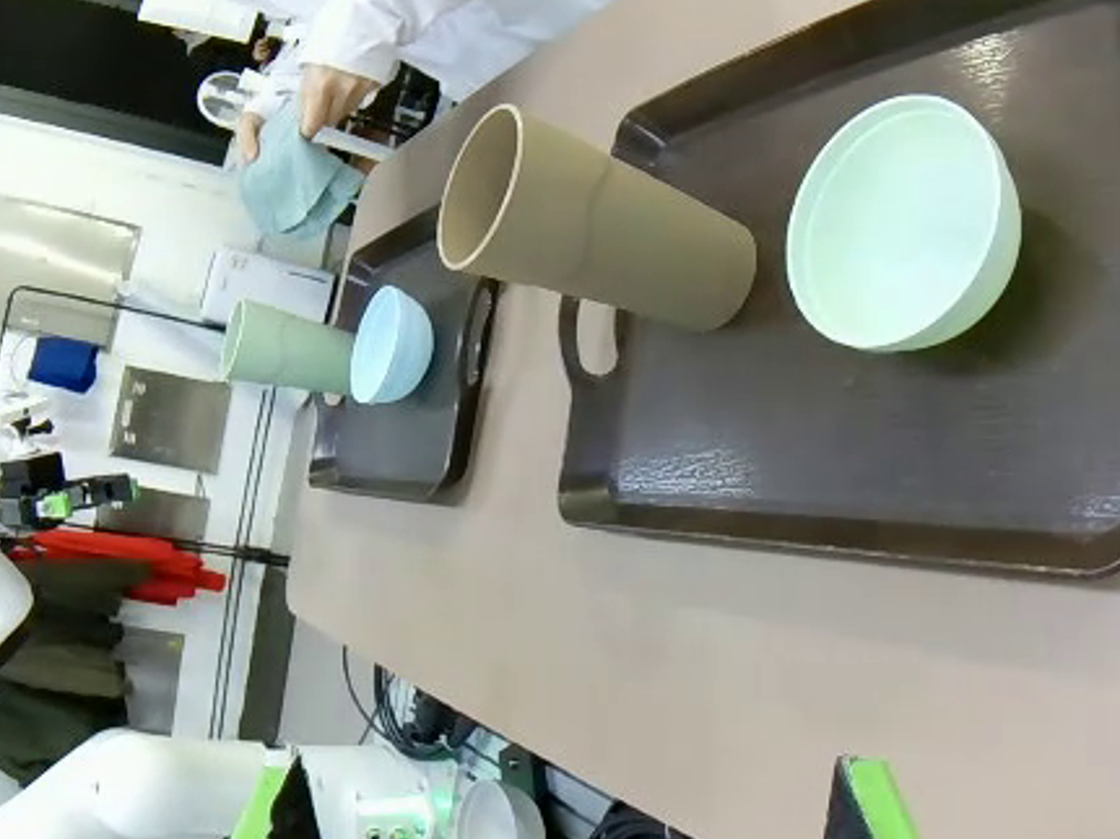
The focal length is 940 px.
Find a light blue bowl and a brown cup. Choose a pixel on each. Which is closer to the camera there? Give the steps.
Light blue bowl: at (393, 338), depth ~ 82.4 cm
Brown cup: at (541, 211), depth ~ 42.5 cm
Compare the depths: 42.5 < 82.4
Closer to the camera: brown cup
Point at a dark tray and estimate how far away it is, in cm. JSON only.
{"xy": [1004, 445], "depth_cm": 36.0}
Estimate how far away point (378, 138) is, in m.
3.005
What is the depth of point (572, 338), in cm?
61.9
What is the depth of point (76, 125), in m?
3.610
